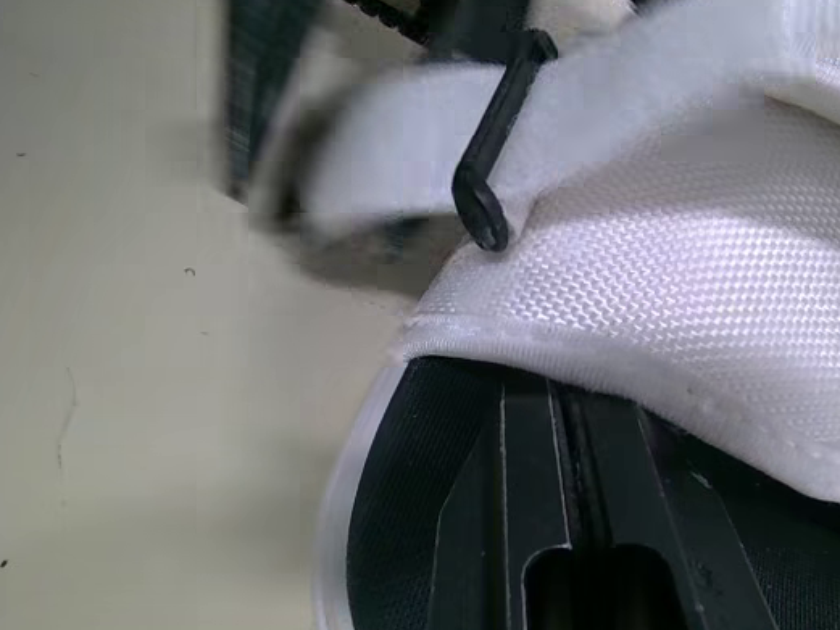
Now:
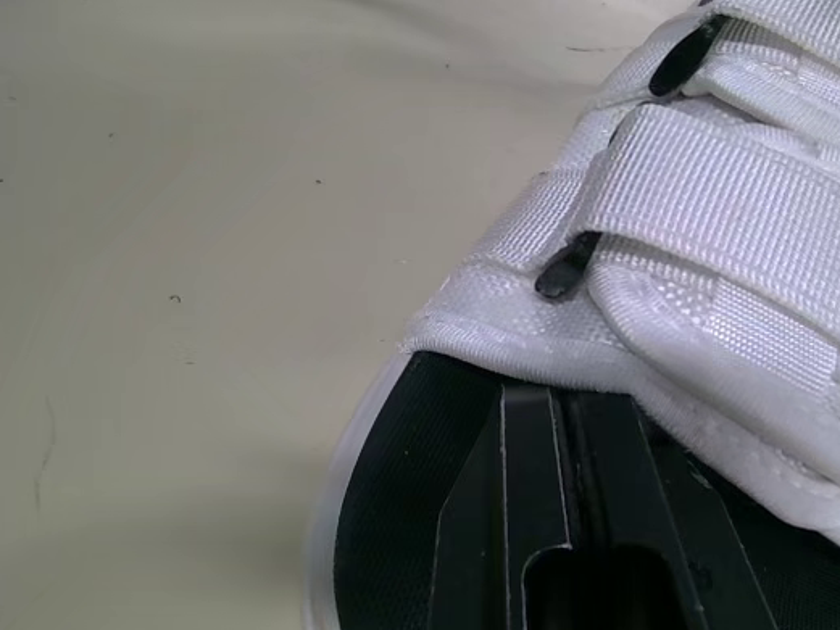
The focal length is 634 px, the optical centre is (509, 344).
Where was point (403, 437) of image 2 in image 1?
[413, 434]
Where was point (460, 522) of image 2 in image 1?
on the gripper
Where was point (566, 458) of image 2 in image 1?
on the gripper
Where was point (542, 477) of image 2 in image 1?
on the gripper
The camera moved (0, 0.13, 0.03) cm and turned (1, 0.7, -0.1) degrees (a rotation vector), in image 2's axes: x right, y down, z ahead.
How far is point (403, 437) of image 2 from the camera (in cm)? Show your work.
Match in image 1: (413, 434)
Lens distortion: small
Corrected for the turn = (413, 434) rotated by (-1, -0.7, 0.1) degrees = (405, 445)
Disparity in y = 445 - 437 = 8 px, too small to triangulate
Depth ≈ 9.2 cm
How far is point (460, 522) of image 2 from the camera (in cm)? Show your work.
Match in image 1: it moves with the camera, so can't triangulate
Depth ≈ 6.6 cm
